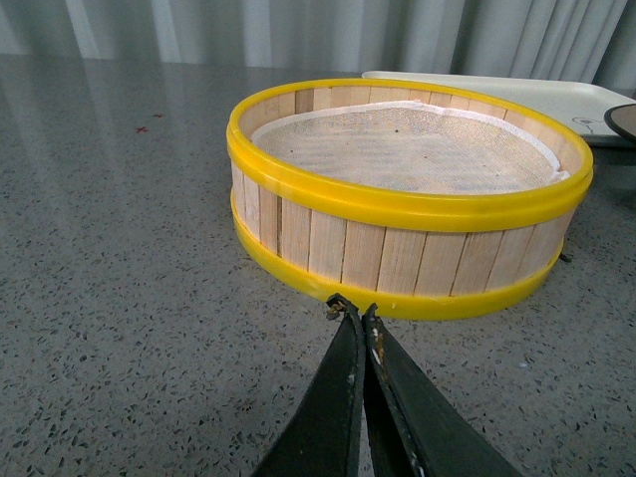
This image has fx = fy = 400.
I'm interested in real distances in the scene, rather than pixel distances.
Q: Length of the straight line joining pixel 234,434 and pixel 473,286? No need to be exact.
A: 122 mm.
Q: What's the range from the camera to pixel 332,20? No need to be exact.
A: 666 mm.
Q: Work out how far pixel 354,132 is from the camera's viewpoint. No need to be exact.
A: 334 mm.
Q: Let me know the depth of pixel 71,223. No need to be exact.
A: 251 mm.
